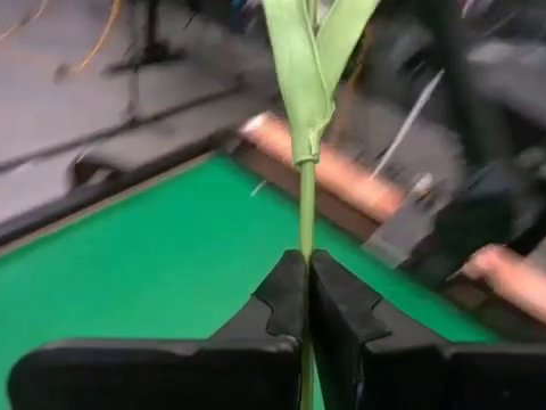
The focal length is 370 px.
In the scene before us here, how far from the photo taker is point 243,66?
3267 millimetres

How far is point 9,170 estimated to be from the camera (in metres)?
1.73

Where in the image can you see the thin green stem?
[307,232]

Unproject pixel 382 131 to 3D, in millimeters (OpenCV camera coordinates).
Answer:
(869, -582, 2935)

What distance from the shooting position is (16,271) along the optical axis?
1.177ft

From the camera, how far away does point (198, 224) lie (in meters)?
0.46

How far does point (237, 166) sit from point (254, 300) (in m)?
0.51

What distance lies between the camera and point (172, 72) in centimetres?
295.9

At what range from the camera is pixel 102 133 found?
209.9cm

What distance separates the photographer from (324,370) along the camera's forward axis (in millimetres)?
86

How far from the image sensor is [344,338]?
6.8 cm

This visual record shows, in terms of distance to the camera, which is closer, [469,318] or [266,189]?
[469,318]

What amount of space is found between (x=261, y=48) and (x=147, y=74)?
1270 millimetres

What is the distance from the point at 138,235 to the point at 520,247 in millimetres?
409

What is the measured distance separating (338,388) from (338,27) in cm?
10.2

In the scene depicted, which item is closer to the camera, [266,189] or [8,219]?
[8,219]

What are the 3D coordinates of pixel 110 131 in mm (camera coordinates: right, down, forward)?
(-945, -427, 2136)

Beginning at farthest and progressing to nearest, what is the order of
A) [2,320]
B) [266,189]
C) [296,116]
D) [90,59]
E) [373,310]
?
[90,59] → [266,189] → [2,320] → [296,116] → [373,310]

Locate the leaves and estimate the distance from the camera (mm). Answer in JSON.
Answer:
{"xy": [314, 57], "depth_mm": 111}
